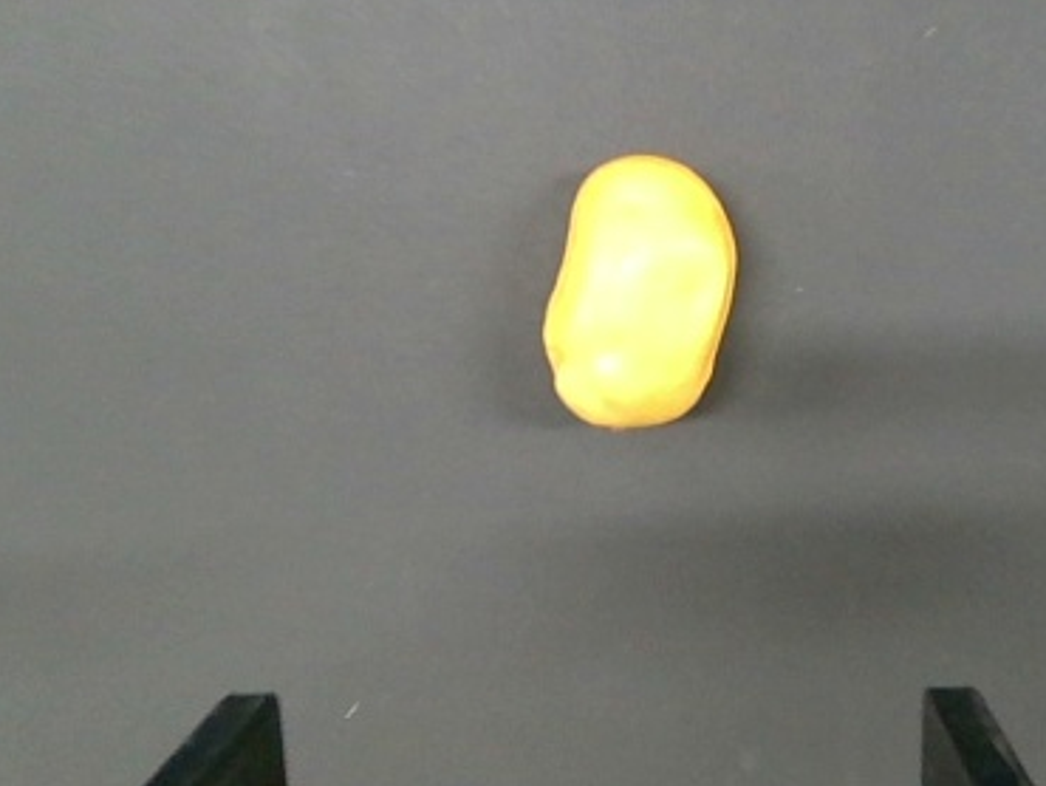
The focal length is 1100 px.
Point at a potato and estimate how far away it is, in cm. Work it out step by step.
Pixel: (645, 295)
Opposite edges: (609, 427), (675, 163)
Size in the image = √((675 - 609)² + (427 - 163)²) = 272 px
Physical size ≈ 9.2 cm
Distance = focal length × physical size / size in the image = 1100 × 9.2 / 272 = 37.2 cm
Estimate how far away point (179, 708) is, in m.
0.424
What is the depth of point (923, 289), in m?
0.405
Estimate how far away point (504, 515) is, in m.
0.415
